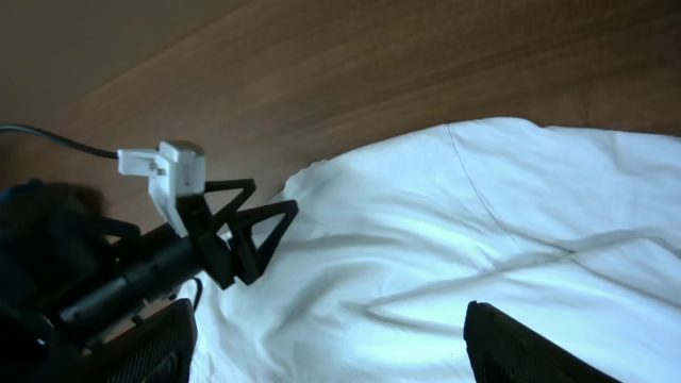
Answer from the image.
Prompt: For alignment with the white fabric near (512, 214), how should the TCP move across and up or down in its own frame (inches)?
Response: It's 6.2 in to the right and 3.0 in down in the gripper's frame.

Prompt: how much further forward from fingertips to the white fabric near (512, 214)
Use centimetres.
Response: 20.2 cm ahead.

